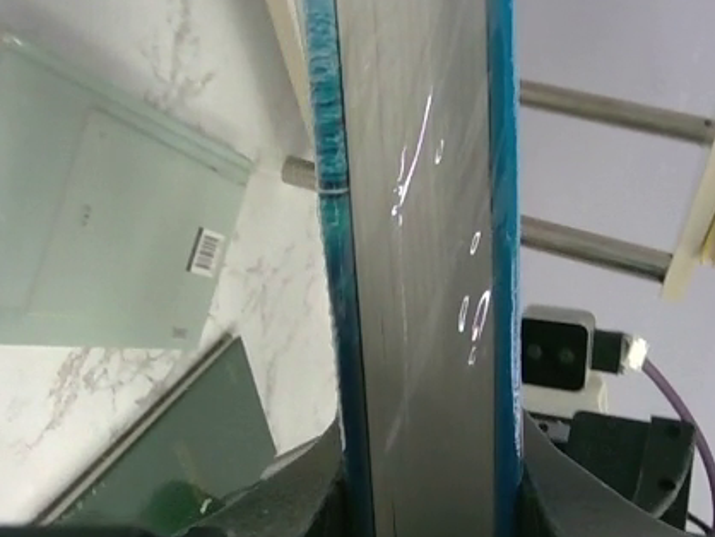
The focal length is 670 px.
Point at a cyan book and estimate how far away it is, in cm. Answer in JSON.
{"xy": [79, 211], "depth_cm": 36.9}
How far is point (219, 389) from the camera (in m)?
0.561
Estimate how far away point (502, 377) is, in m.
0.088
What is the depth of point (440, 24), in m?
0.078
